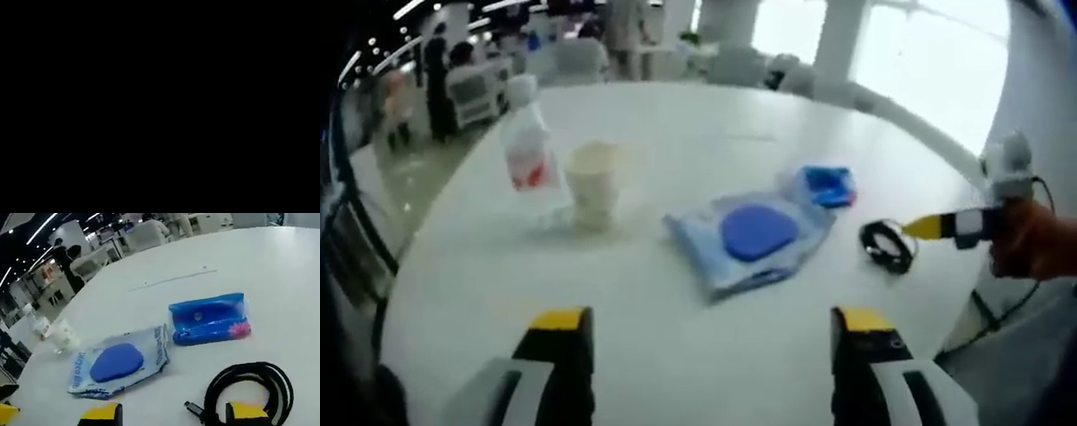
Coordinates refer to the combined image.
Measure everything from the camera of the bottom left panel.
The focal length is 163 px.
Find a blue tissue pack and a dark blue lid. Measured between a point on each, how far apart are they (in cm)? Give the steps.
Blue tissue pack: at (210, 318), depth ≈ 25.9 cm
Dark blue lid: at (116, 366), depth ≈ 26.7 cm
Gap across the image ≈ 18.0 cm
Depth gap = 26.7 - 25.9 = 0.8 cm
Total distance = sqrt(gap across the image^2 + depth gap^2) = sqrt(18.0^2 + 0.8^2) = 18.0 cm
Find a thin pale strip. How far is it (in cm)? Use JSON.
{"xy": [172, 279], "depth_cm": 46.9}
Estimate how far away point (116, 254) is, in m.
3.126
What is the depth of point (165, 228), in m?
2.001
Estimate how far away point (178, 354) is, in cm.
25.7
